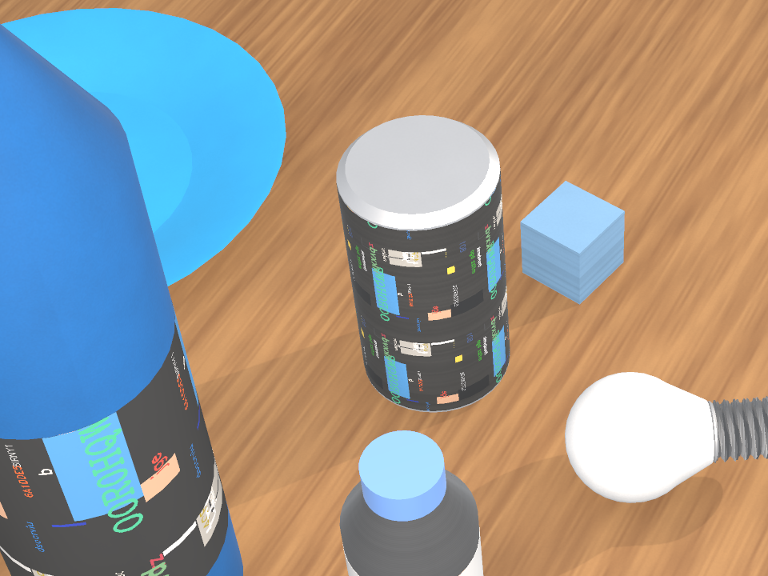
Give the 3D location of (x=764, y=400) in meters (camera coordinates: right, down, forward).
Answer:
(0.155, 0.046, 0.674)

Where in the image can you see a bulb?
[656,435]

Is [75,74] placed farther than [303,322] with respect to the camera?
Yes

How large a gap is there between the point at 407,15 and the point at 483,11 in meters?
0.04

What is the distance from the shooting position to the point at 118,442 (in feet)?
1.81

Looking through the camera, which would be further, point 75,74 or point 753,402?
point 75,74

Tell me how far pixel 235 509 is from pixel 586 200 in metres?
0.21

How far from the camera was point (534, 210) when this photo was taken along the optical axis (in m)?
0.76

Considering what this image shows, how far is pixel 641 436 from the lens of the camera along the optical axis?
64.9 cm

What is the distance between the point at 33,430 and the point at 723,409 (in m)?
0.29

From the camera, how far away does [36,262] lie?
48.4cm

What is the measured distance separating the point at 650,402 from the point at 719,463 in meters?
0.06

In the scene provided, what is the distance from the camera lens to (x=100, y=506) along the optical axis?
1.865 feet

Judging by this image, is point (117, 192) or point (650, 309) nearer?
point (117, 192)

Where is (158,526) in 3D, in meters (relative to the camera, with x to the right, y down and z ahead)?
(-0.081, 0.085, 0.592)

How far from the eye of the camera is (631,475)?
0.65m

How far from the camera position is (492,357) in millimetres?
713

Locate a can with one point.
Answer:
(426, 261)

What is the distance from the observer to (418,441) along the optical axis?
584 millimetres
